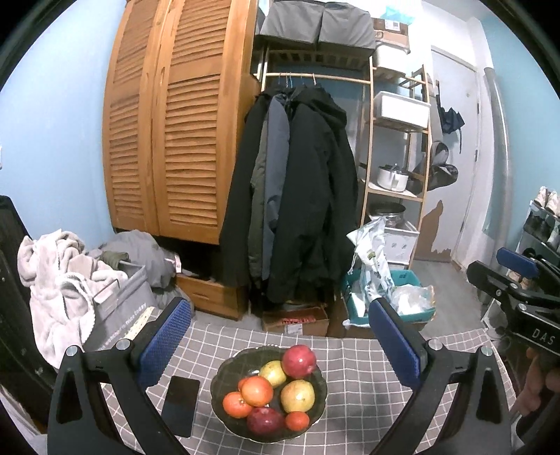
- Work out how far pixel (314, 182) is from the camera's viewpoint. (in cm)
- 64.6 centimeters.
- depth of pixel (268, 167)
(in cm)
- 64.7 centimeters.
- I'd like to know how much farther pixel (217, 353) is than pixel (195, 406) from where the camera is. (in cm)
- 14.6 centimeters.
